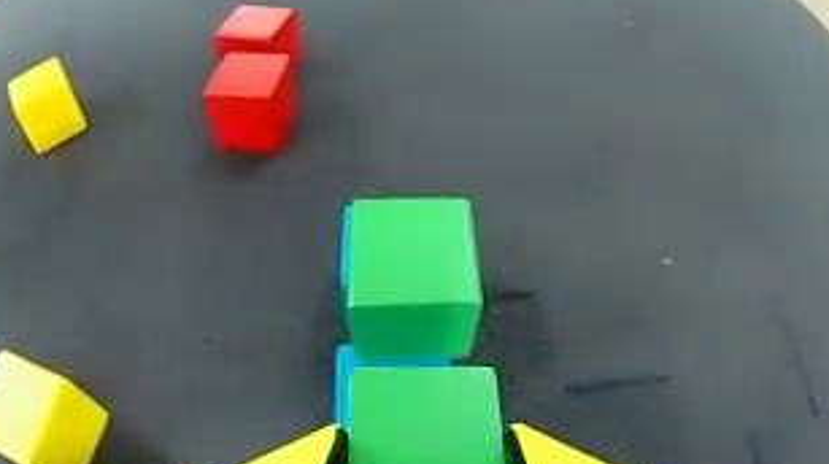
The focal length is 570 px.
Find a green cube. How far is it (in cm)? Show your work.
Location: (414, 287)
Edges: (346, 277), (479, 277)
Size in the image = 479 − 346 = 133 px
Actual size ≈ 2.9 cm
Depth = focal length × actual size / size in the image = 570 × 2.9 / 133 = 12.4 cm
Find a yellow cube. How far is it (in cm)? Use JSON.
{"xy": [41, 95], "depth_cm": 21.2}
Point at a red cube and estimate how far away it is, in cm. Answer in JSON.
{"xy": [252, 90], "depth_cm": 21.2}
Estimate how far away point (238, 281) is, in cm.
19.1
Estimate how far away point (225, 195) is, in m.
0.22
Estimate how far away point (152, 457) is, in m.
0.15
